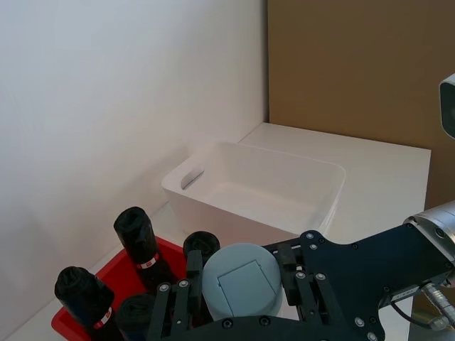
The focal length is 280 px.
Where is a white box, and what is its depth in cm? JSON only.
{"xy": [242, 193], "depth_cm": 64.1}
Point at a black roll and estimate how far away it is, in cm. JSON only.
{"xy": [86, 296], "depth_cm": 30.1}
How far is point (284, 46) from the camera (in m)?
0.821
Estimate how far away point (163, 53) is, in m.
0.546
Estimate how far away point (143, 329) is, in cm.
25.1
